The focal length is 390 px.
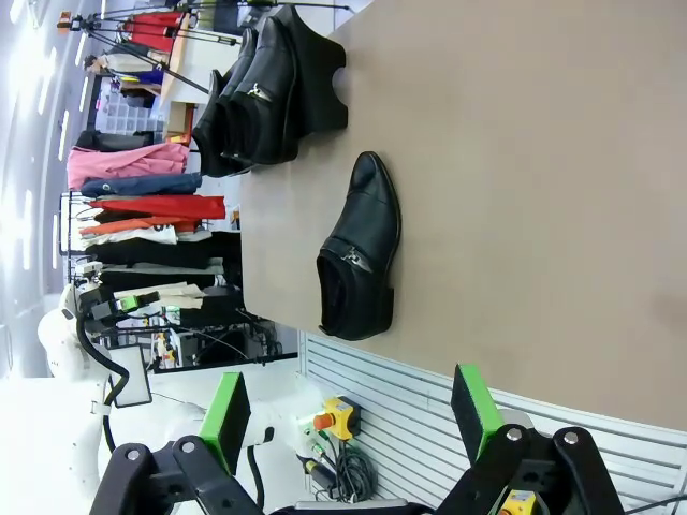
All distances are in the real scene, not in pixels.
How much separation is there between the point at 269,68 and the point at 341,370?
2.291 ft

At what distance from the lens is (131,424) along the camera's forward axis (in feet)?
3.378

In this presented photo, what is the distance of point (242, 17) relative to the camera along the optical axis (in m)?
2.958

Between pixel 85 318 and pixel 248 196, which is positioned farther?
pixel 248 196

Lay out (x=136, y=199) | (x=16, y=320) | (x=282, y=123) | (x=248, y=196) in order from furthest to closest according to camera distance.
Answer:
(x=16, y=320)
(x=136, y=199)
(x=248, y=196)
(x=282, y=123)

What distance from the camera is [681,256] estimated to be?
244 mm

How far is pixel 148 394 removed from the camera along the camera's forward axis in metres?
1.051

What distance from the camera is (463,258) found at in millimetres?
458

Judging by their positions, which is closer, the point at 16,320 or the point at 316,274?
the point at 316,274

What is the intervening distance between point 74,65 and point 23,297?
3.395 metres

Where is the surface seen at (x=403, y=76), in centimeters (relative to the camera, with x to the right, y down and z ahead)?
(8.7, -28.0, 52.5)

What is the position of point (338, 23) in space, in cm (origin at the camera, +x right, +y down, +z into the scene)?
(-3.7, -159.1, 220.6)

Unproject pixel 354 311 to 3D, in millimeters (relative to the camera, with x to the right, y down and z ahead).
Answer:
(14, 63, 532)

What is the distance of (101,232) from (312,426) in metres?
1.609

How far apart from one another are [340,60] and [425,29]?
19.4 centimetres

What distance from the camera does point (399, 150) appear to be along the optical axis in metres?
0.543

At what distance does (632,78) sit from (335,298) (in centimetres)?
46.1

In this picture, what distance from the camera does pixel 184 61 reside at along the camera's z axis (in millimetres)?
2771

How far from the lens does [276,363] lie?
4.301 ft

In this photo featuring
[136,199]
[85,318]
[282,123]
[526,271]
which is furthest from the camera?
[136,199]

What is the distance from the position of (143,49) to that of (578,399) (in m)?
3.918

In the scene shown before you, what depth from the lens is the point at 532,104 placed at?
361 millimetres
